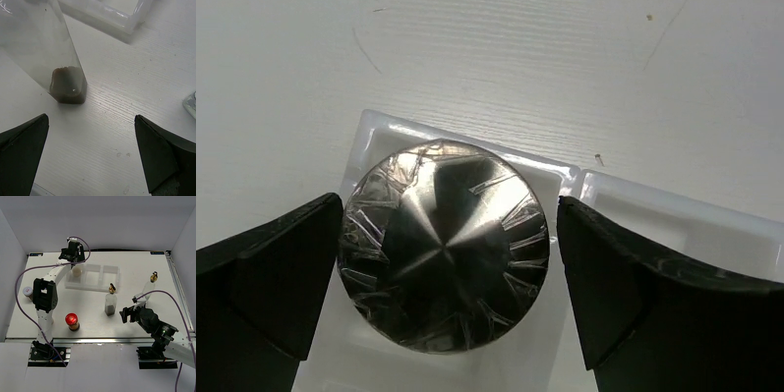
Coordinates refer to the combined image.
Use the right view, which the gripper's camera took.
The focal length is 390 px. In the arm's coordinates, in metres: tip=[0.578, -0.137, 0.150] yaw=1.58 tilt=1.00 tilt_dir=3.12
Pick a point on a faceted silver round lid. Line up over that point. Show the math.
Faceted silver round lid: at (445, 245)
Spot straight below the gripper: (447, 203)
Gap right in the picture ≈ -0.001 m
Gap up in the picture ≈ -0.013 m
Picture right, in the arm's axes = (cos(yaw), sin(yaw)) = (cos(1.58), sin(1.58)) = (-0.009, 1.000)
Picture up, in the arm's axes = (-sin(yaw), cos(yaw)) = (-1.000, -0.009)
Move = gap right × picture right + gap up × picture up = -0.001 × (-0.009, 1.000) + (-0.013) × (-1.000, -0.009) = (0.013, -0.001) m
Target = tip + move = (0.578, -0.137) + (0.013, -0.001) = (0.591, -0.138) m
Length of the move = √(0.013² + (-0.001)²) = 0.013 m
Lined up before the move (within 0.02 m)? 0.013 < 0.02, so yes
